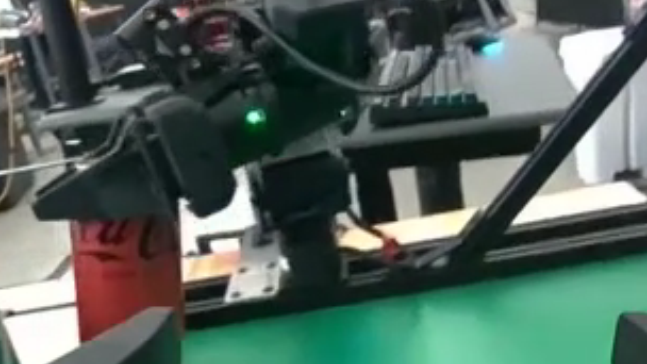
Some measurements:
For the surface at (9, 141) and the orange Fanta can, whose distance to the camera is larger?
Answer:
no orange Fanta can in view
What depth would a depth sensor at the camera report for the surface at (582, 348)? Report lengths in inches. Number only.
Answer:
19.5
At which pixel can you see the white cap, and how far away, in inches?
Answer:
not found
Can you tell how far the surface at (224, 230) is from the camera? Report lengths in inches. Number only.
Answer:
31.5
